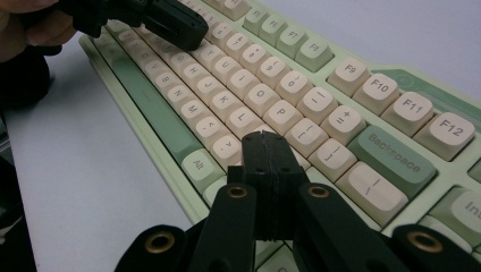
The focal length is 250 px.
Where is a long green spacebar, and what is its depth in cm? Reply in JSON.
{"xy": [180, 142], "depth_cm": 14.9}
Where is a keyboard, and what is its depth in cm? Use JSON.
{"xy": [379, 127], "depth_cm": 12.3}
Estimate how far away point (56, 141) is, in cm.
20.5
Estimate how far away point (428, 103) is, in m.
0.121
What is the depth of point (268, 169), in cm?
7.4
